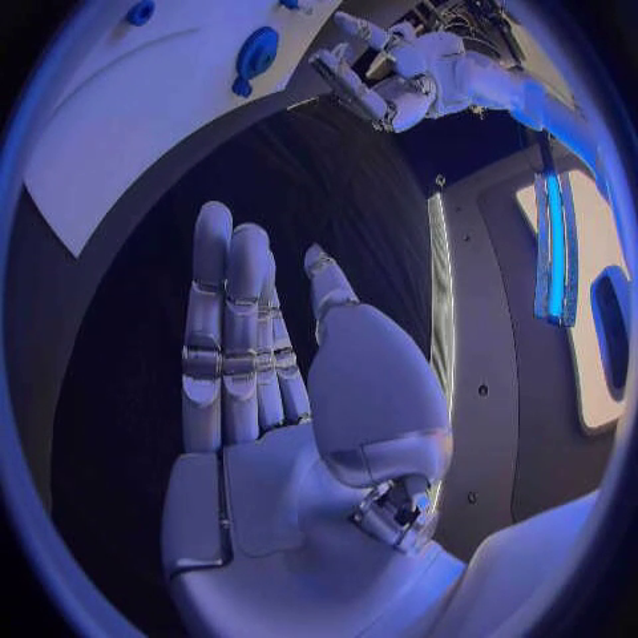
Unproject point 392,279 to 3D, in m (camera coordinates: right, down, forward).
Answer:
(0.576, -0.229, 1.233)

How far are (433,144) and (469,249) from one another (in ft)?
4.844

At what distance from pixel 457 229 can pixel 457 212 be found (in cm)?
28.6

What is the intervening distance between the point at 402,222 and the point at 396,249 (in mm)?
383

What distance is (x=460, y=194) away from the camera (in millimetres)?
1945

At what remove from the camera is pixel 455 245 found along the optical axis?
1887 millimetres

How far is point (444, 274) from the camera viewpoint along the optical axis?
1936 millimetres

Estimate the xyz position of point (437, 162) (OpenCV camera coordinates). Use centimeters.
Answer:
(198.7, -201.1, 205.7)

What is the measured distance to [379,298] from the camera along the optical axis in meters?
1.080

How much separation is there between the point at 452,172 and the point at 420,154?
578 millimetres

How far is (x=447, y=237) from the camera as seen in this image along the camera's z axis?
6.716 ft

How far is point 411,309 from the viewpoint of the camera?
4.708ft

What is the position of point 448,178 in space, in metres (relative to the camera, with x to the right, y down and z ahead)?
(2.226, -1.862, 2.130)

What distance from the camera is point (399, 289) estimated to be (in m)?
1.295

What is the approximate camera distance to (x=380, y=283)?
1.112 m

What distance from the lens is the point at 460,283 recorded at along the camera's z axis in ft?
5.522
